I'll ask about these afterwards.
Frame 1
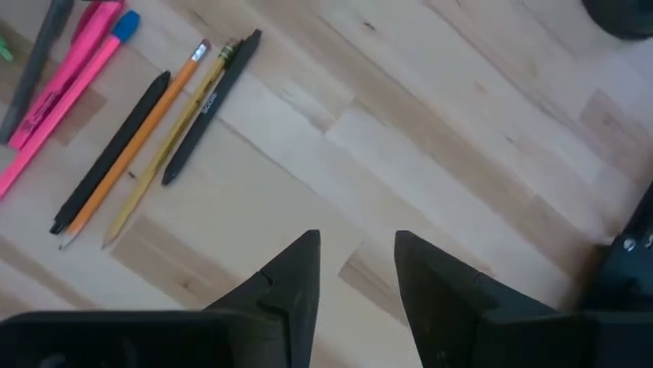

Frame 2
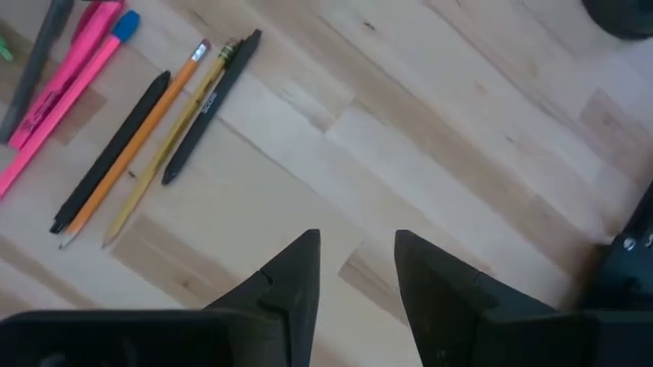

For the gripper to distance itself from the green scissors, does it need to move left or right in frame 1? Right
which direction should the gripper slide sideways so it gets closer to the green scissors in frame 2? Left
